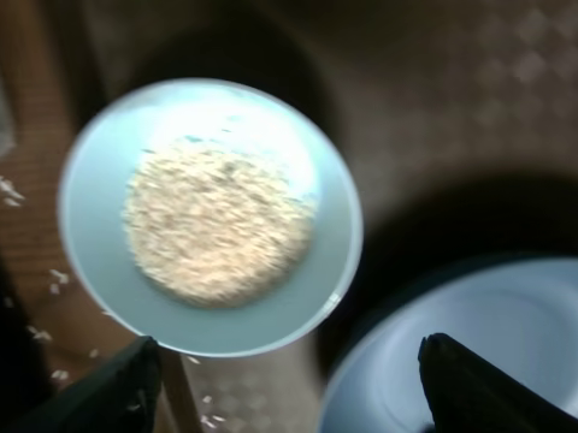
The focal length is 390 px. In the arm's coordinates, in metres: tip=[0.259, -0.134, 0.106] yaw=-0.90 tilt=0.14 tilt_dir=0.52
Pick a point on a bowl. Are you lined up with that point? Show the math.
Bowl: pixel (137, 120)
Where the gripper would land: (286, 218)
Gap right in the image ≈ -0.060 m
Gap up in the image ≈ 0.049 m
Image right, in the arm's axes = (cos(yaw), sin(yaw)) = (cos(-0.90), sin(-0.90)) = (0.622, -0.783)
Image up, in the arm's axes = (-sin(yaw), cos(yaw)) = (0.783, 0.622)
Move = gap right · image right + gap up · image up = -0.060 · (0.622, -0.783) + 0.049 · (0.783, 0.622) = (0.001, 0.077) m
Goal = tip + move = (0.259, -0.134) + (0.001, 0.077) = (0.260, -0.057) m
Length of the move = √(0.001² + 0.077²) = 0.077 m
Lined up (within 0.02 m)? 0.077 ≥ 0.02, so no
